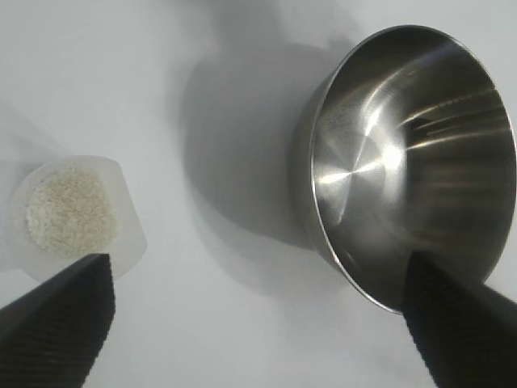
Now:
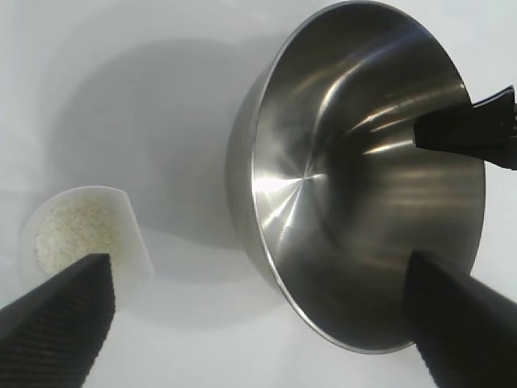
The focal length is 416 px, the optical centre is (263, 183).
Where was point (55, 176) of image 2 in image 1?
[45, 145]
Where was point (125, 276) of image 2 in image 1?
[118, 250]
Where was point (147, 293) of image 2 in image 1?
[140, 268]
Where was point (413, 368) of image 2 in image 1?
[405, 347]
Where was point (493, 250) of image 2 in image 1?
hidden
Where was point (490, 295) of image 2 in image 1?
on the gripper
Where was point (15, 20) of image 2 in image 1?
out of view
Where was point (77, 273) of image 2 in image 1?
on the gripper
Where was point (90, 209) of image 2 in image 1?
[82, 181]
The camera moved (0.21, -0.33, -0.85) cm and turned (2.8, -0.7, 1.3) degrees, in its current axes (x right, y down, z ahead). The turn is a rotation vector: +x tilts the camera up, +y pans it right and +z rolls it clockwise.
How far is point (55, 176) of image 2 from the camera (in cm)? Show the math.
Same point in image 1: (45, 145)
Lens distortion: small
Corrected for the turn = (45, 145) rotated by (-2.8, 0.7, -1.3) degrees = (52, 170)
Disparity in y = 170 - 176 = -6 px, too small to triangulate
Depth ≈ 29.1 cm
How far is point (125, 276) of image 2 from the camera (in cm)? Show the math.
Same point in image 1: (118, 250)
Lens distortion: small
Corrected for the turn = (118, 250) rotated by (-2.8, 0.7, -1.3) degrees = (124, 274)
Disparity in y = 274 - 276 = -2 px, too small to triangulate
Depth ≈ 30.5 cm
